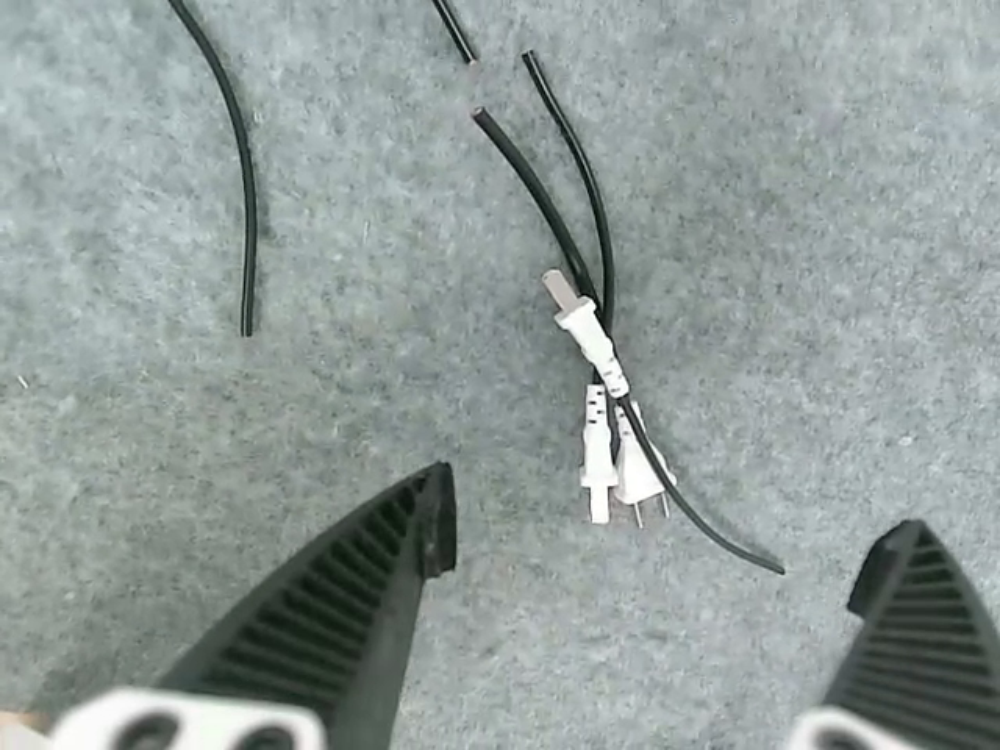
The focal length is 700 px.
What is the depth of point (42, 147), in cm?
22.0
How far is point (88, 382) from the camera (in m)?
0.23
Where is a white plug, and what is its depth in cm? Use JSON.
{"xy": [599, 475], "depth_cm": 26.8}
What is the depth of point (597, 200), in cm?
27.1
